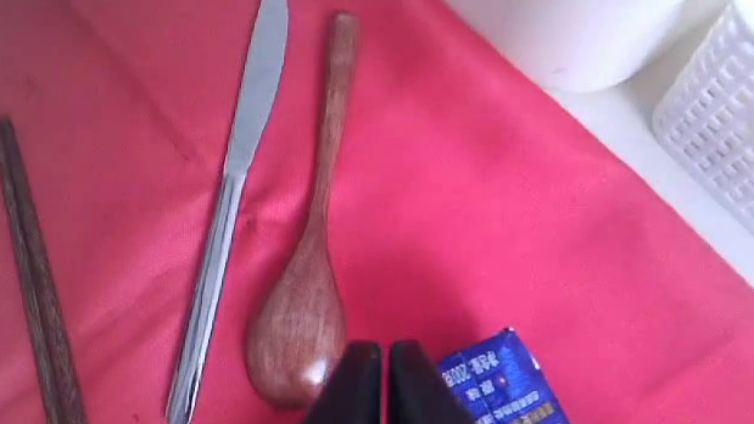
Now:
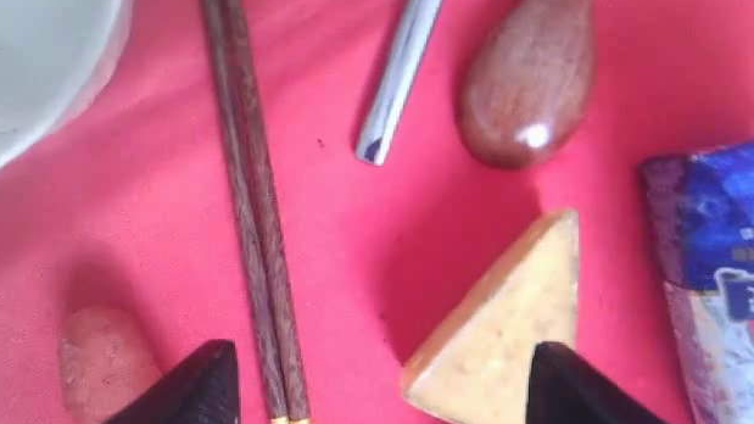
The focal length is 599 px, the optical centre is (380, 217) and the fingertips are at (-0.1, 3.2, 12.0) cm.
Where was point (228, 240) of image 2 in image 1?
out of view
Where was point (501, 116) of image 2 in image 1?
[276, 367]
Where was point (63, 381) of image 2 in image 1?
out of view
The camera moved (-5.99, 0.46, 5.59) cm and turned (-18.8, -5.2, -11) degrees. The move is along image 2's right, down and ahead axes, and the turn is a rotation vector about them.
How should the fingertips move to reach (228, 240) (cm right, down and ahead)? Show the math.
Same point in image 1: out of view, so can't triangulate
Depth by eye ≈ 20.1 cm
Right of the camera = (x − centre x) × depth ÷ focal length = (228 − 380) × 20.1 ÷ 599 = -5.1 cm
Down from the camera = (y − centre y) × depth ÷ focal length = (240 − 217) × 20.1 ÷ 599 = 0.8 cm
Offset = (right, down, depth) − fingertips = (-5.1, 0.8, 20.1) − (-0.1, 3.2, 12.0) = (-5.0, -2.4, 8.1) cm
Between the fingers? no
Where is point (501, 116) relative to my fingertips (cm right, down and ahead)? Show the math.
Same point in image 1: (276, 367)
Lens distortion: small
Corrected for the turn = (276, 367) rotated by (18.8, 5.2, 11) degrees = (326, 151)
Parallax in x = 326 − 501 = -175 px
Pixels from centre = 326 − 380 = -54 px
Depth = (focal length × move right − pixels from centre × move ahead) ÷ parallax = (599 × (-5.99) − (-54) × 5.59) ÷ (-175) = (-3588.01 − (-301.86)) ÷ (-175) = -3286.15 ÷ (-175) = 18.8 cm
Right of the camera = (x − centre x) × depth ÷ focal length = (501 − 380) × 18.8 ÷ 599 = 3.8 cm
Down from the camera = (y − centre y) × depth ÷ focal length = (116 − 217) × 18.8 ÷ 599 = -3.2 cm
Offset = (right, down, depth) − fingertips = (3.8, -3.2, 18.8) − (-0.1, 3.2, 12.0) = (3.9, -6.4, 6.8) cm
Between the fingers? no
